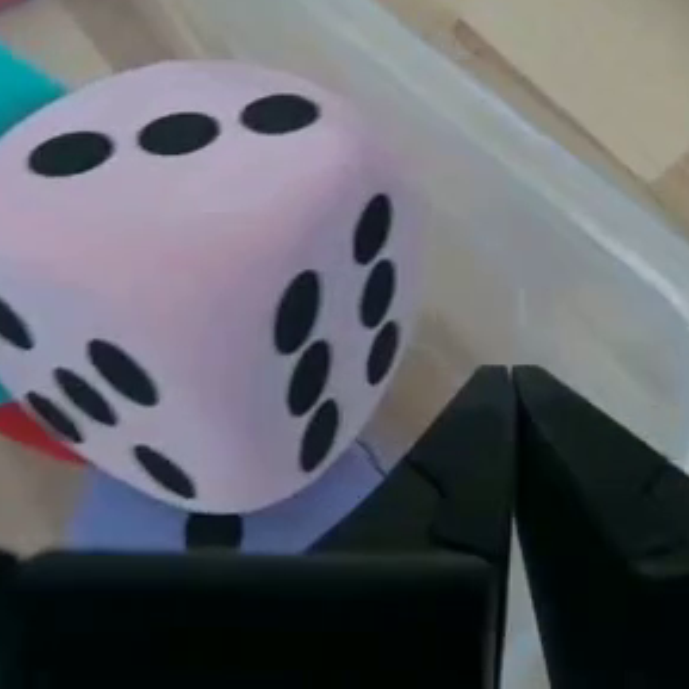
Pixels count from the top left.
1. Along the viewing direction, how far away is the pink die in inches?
5.5 inches.
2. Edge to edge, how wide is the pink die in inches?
4.0 inches.
